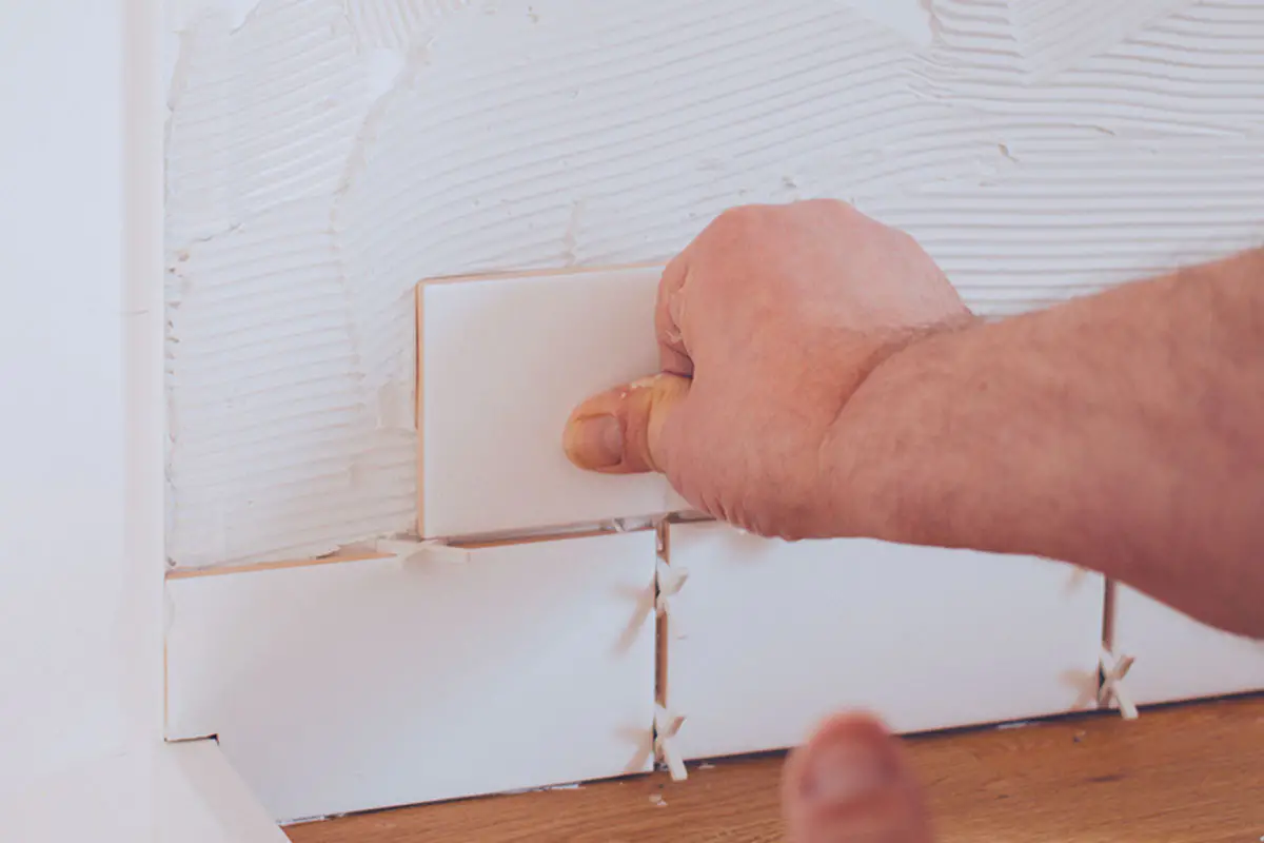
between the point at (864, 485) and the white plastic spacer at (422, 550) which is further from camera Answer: white plastic spacer at (422, 550)
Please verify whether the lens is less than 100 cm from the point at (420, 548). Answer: yes
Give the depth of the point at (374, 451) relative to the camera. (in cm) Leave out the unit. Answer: 77.2
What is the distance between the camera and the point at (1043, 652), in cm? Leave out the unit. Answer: 85.8
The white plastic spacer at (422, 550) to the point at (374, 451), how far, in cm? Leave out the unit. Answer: 3.7
